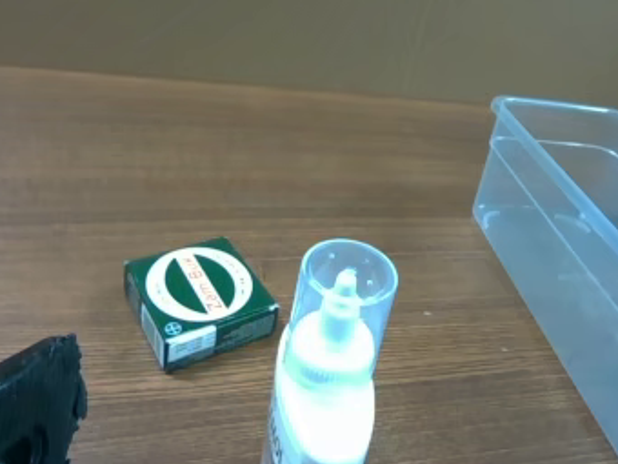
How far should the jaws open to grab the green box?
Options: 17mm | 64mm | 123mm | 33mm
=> 64mm
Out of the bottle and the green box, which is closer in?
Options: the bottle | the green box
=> the bottle
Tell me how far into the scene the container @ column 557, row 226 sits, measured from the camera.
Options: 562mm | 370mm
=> 370mm
